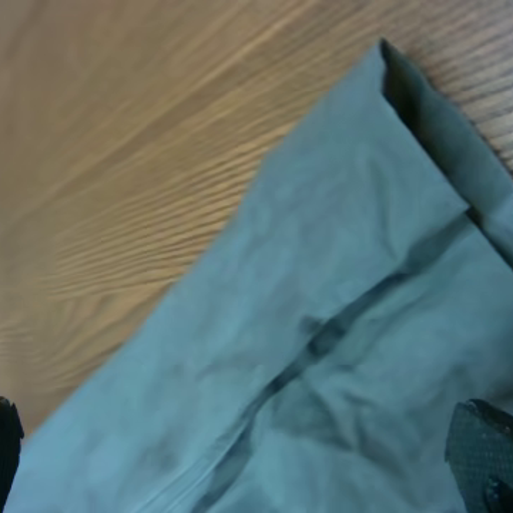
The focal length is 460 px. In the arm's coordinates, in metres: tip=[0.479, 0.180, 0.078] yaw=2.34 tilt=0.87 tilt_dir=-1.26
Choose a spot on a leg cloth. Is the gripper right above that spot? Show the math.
Leg cloth: at (352, 328)
Spot straight below the gripper: (399, 356)
Offset right in the picture ≈ -0.016 m
Offset up in the picture ≈ 0.007 m
Picture right, in the arm's axes = (cos(yaw), sin(yaw)) = (cos(2.34), sin(2.34)) = (-0.696, 0.718)
Picture up, in the arm's axes = (-sin(yaw), cos(yaw)) = (-0.718, -0.696)
Move = offset right · picture right + offset up · picture up = -0.016 · (-0.696, 0.718) + 0.007 · (-0.718, -0.696) = (0.006, -0.016) m
New position = tip + move = (0.479, 0.180) + (0.006, -0.016) = (0.485, 0.164) m
Distance to move = √(0.006² + (-0.016)²) = 0.017 m
Lined up (within 0.02 m)? 0.017 < 0.02, so yes
